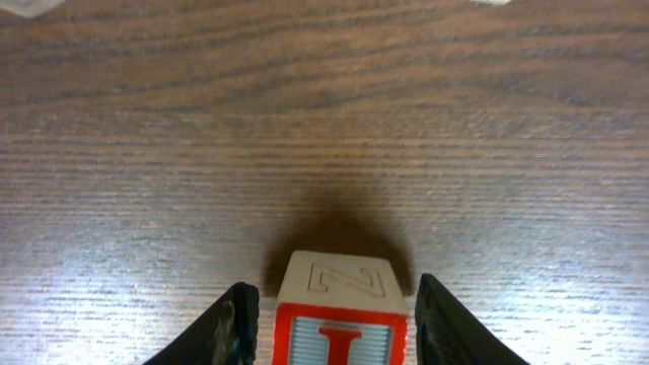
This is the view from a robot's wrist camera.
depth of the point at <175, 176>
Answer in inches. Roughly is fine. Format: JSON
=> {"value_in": 4}
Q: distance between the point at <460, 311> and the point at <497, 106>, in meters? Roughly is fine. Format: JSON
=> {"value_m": 0.06}
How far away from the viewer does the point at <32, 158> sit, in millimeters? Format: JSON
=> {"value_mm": 101}
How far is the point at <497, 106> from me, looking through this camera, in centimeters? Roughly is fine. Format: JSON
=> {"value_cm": 9}
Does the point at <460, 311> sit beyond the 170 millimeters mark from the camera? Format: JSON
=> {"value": false}
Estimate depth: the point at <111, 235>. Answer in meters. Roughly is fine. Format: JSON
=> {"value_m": 0.10}
